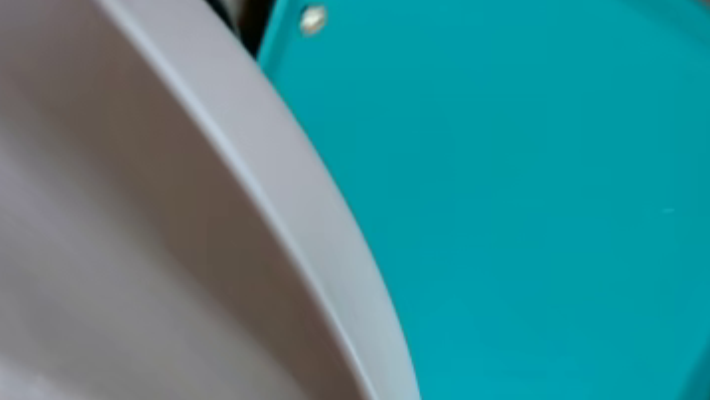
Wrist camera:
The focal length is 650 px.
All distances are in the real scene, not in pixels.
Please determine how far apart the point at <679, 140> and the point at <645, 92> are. 4.8 centimetres
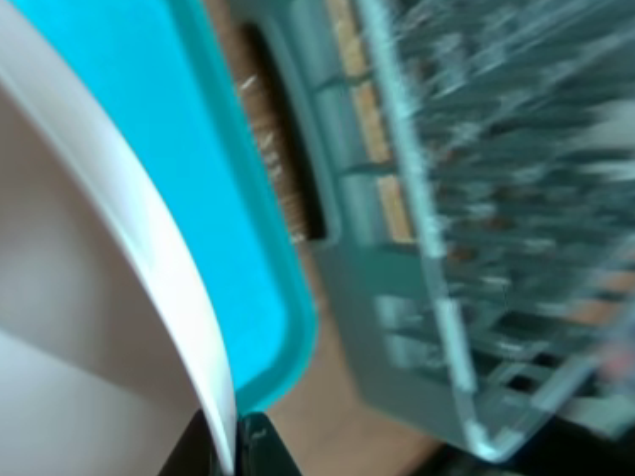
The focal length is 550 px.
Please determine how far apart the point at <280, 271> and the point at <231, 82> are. 12.7 centimetres
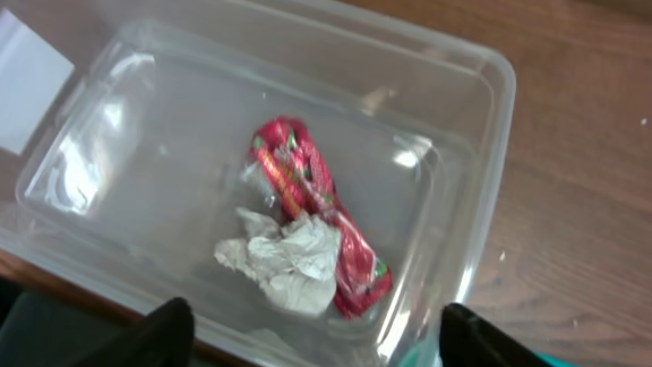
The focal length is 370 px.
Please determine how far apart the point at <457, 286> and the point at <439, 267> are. 10.1 centimetres
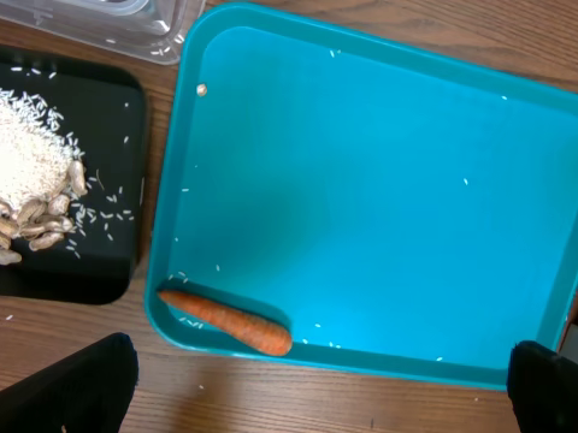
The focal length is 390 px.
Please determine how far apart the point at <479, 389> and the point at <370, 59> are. 36.2 centimetres
